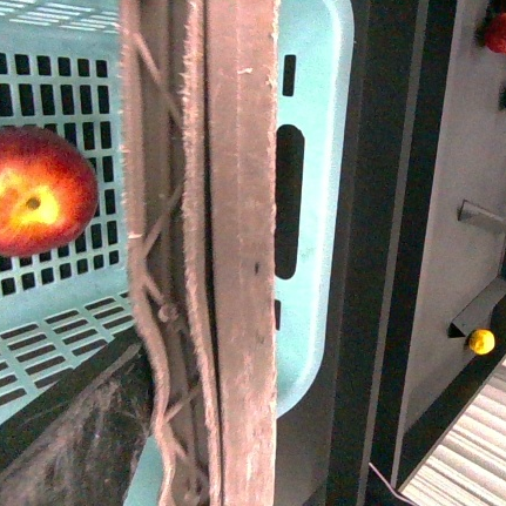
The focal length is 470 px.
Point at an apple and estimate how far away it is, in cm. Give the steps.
Location: (21, 189)
Edges: (4, 127), (39, 252)
Size in pixels = sqrt((39 - 4)^2 + (252 - 127)^2) = 130 px
Real size ≈ 7.4 cm
Distance = focal length * real size / size in pixels = 470 * 7.4 / 130 = 26.8 cm
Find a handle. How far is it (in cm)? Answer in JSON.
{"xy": [229, 236], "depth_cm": 8.4}
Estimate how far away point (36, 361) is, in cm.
31.0
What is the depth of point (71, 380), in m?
0.074
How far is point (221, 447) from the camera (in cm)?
9.3
